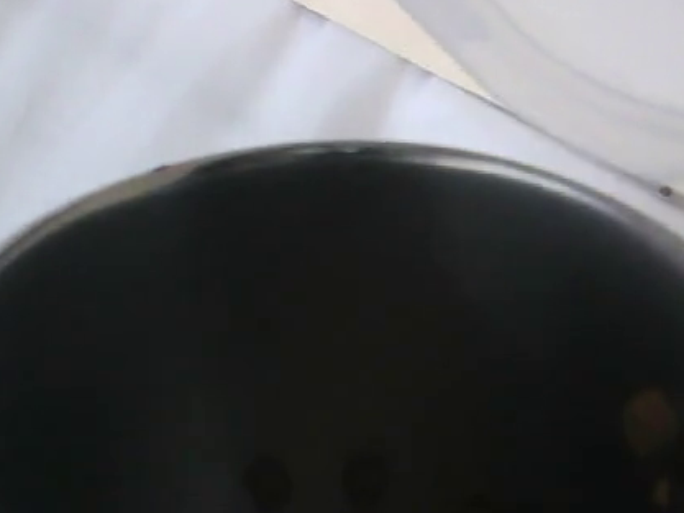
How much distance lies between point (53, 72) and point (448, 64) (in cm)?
32.5

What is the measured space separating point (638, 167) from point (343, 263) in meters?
0.049

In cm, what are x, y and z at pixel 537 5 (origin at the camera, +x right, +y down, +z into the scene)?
(3.3, -4.2, 13.4)

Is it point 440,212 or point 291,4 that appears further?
point 291,4

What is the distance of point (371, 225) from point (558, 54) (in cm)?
4.6

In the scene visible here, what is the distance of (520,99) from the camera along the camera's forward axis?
0.133 m

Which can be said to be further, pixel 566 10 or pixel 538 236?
pixel 566 10

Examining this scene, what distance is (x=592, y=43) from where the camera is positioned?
13.4cm

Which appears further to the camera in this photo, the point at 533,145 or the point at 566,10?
the point at 533,145

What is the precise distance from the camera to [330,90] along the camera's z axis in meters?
0.595

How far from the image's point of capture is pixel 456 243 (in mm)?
115

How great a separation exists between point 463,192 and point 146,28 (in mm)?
589

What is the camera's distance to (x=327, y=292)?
0.123 meters

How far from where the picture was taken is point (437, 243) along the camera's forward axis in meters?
0.117

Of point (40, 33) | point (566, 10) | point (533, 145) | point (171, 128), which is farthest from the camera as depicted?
point (40, 33)

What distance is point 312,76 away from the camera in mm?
603

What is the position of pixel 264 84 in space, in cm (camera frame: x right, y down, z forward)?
(-5.9, -13.1, 61.0)

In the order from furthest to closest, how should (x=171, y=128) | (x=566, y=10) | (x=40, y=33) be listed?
(x=40, y=33) > (x=171, y=128) > (x=566, y=10)

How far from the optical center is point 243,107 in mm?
608

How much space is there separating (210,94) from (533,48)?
0.509 meters

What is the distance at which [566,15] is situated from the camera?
0.135 metres

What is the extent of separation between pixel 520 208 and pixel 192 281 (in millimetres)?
48

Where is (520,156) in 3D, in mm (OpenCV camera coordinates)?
(122, -68, 547)
